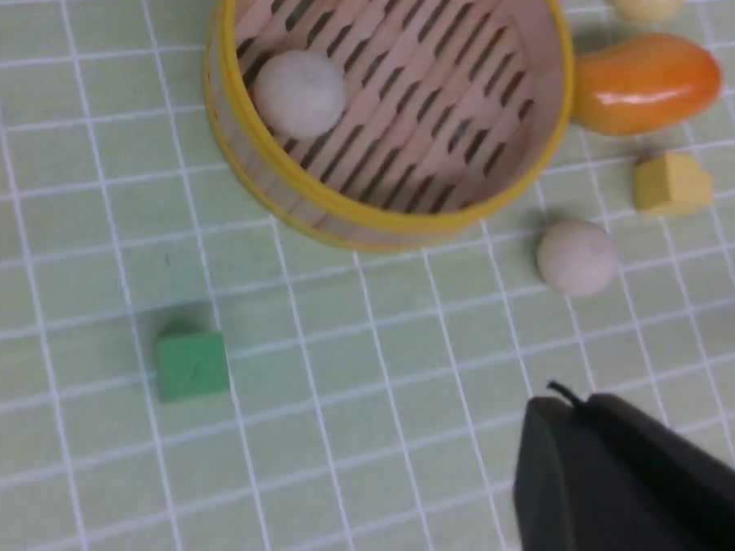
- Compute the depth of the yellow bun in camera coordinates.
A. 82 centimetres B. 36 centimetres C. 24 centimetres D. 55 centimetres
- D
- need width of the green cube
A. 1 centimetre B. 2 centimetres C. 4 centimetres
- C
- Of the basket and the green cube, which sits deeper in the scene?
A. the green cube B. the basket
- B
